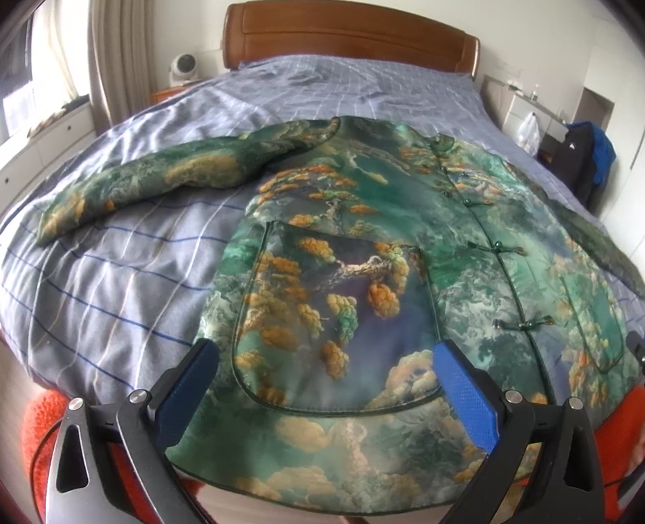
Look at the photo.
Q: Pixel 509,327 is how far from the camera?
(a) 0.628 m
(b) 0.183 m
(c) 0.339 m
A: b
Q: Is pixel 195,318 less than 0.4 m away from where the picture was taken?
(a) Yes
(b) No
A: a
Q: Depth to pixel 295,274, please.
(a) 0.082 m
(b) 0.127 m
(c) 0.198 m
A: c
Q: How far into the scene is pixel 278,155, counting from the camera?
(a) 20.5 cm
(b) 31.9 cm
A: b
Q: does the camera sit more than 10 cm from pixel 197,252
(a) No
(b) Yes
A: b
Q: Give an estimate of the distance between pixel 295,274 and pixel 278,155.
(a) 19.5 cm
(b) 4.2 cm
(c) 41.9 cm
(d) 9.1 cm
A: a
